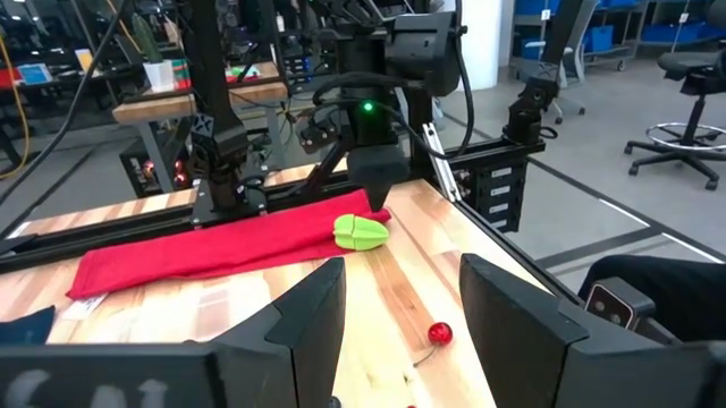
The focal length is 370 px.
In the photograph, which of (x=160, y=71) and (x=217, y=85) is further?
(x=160, y=71)

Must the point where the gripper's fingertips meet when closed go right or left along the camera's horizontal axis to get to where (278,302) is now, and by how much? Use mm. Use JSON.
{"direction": "left", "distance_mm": 28}

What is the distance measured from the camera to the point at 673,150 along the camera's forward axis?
253.4 centimetres

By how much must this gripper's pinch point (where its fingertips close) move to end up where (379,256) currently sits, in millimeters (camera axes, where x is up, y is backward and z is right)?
(-49, -403, 7)

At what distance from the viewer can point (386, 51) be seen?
0.366 m

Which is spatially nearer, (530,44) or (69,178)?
(69,178)

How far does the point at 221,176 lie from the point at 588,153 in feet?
9.804

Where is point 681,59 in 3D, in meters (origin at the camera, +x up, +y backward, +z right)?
(0.971, -2.382, 2.058)

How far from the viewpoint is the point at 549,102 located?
708mm

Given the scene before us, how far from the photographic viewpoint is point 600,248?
1810 mm

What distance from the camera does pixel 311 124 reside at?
1.352 feet

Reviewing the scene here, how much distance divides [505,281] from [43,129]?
5.025 metres

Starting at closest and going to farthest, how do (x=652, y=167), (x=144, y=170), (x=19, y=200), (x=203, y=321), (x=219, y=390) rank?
(x=219, y=390)
(x=203, y=321)
(x=144, y=170)
(x=652, y=167)
(x=19, y=200)

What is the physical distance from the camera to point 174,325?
16.96 inches

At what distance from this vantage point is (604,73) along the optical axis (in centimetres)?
506.4

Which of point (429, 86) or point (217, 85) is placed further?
point (217, 85)

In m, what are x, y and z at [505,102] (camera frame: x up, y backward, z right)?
(1.210, -4.216, 1.594)

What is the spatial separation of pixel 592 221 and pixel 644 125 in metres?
1.909

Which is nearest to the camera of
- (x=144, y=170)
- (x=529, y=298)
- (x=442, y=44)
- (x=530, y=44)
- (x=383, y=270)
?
(x=529, y=298)

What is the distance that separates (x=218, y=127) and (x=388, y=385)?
43.1 centimetres

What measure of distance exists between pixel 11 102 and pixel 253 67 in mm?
3172

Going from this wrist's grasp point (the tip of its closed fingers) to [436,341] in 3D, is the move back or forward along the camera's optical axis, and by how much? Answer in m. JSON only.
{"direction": "forward", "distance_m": 0.266}

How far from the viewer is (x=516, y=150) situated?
2.466 feet

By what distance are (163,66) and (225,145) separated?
5.478ft

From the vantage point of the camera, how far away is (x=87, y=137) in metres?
4.055

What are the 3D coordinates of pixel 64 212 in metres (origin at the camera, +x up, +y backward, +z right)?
(-0.035, -2.607, -2.173)

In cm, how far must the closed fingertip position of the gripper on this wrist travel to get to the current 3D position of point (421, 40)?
29.8
